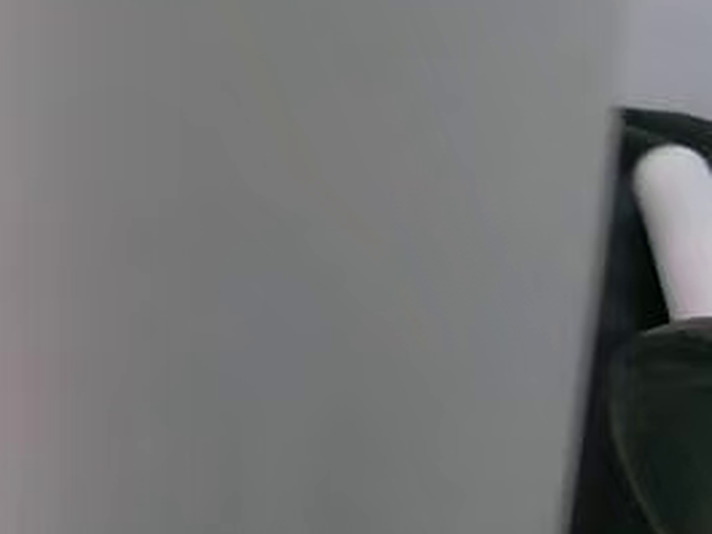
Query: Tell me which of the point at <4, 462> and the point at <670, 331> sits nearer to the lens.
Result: The point at <4, 462> is in front.
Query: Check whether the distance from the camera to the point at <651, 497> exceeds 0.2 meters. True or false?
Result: false
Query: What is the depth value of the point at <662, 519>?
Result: 0.094 meters from the camera.
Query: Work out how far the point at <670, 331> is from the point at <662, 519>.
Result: That's roughly 0.018 meters.
